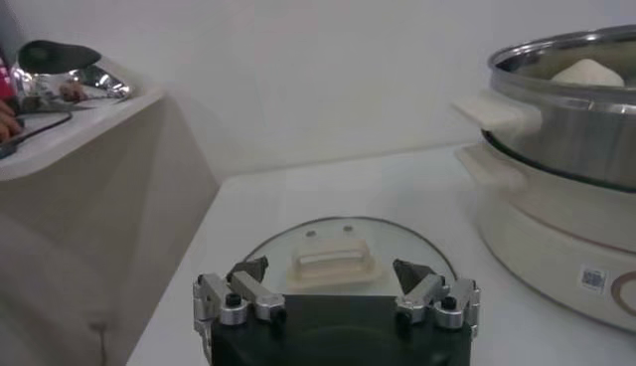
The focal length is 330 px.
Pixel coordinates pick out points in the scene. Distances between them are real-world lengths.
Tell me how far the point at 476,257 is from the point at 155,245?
0.733 m

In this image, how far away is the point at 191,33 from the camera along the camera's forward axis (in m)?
0.578

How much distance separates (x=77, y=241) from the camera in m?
0.808

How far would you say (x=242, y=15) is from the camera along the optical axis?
1.850 ft

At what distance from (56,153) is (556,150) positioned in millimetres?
512

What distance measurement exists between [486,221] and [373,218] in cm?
15.6

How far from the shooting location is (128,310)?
928 millimetres

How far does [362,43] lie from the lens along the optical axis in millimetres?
584

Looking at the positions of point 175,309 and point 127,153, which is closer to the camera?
point 175,309

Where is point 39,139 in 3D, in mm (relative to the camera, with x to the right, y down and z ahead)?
(-346, -55, 399)

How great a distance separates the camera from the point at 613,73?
35.8cm

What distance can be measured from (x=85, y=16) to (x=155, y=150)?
262 millimetres

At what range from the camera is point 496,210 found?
1.200ft

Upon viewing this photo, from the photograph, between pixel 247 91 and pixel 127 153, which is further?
pixel 127 153

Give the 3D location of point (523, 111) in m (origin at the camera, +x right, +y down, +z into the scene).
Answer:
(0.171, -0.061, 0.273)

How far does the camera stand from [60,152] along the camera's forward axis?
38.0 cm

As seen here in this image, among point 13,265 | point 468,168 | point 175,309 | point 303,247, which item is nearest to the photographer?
point 468,168

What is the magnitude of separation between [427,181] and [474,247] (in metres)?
0.173

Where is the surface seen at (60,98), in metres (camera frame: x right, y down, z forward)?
(-0.426, -0.140, 0.531)

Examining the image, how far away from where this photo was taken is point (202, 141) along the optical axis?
0.680 metres

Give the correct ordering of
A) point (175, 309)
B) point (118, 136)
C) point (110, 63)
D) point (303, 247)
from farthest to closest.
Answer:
point (118, 136), point (110, 63), point (175, 309), point (303, 247)

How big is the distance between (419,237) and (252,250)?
0.238 metres
